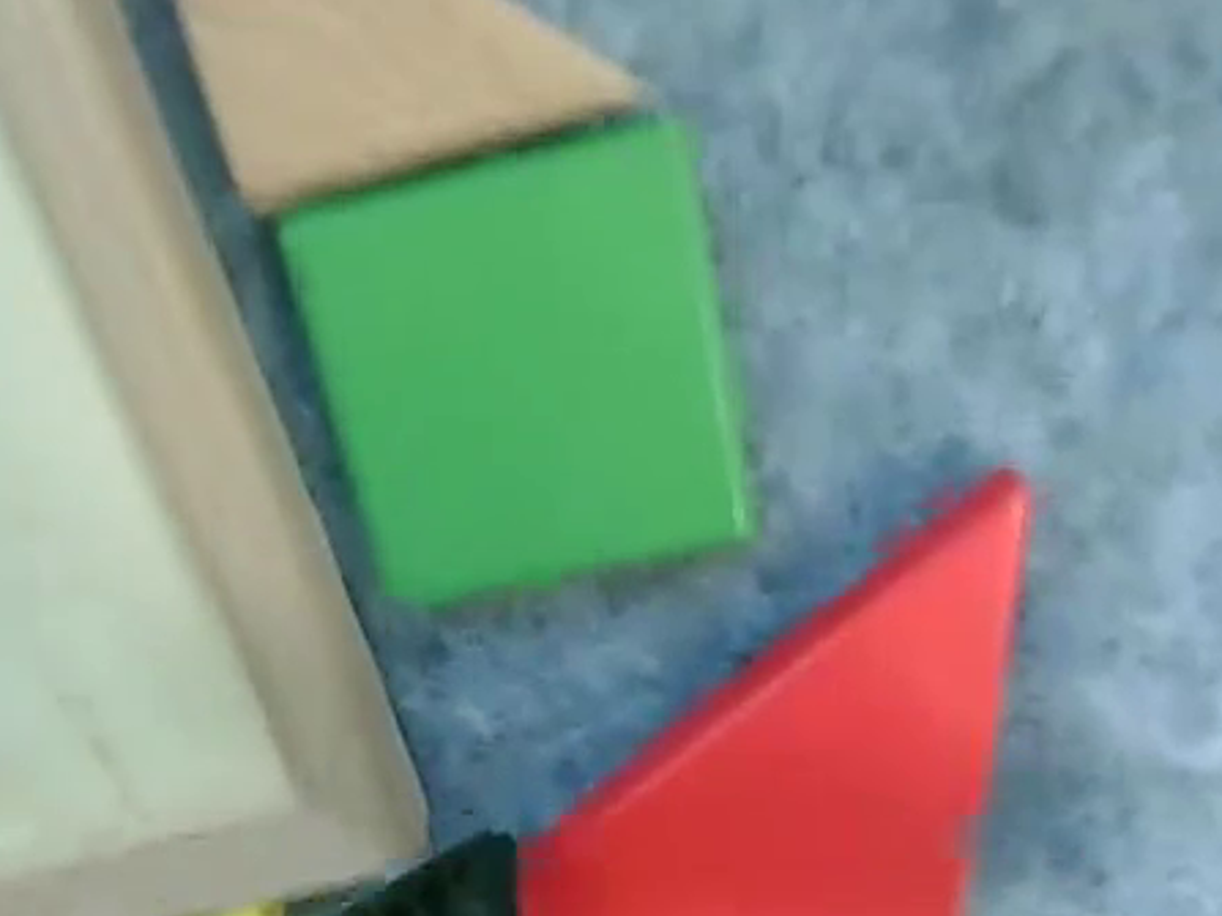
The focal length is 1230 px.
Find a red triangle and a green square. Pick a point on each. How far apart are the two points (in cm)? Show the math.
Red triangle: pixel (744, 906), depth ~ 11.7 cm
Green square: pixel (509, 310), depth ~ 10.5 cm
Difference across the image ~ 5.7 cm
Depth difference = 11.7 - 10.5 = 1.2 cm
Straight-line distance = sqrt(difference across the image**2 + depth difference**2) = sqrt(5.7**2 + 1.2**2) = 5.8 cm
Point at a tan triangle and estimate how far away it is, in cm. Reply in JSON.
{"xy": [345, 86], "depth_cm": 10.0}
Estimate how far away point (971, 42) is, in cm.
10.3
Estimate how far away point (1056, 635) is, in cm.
12.1
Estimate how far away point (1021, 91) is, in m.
0.104
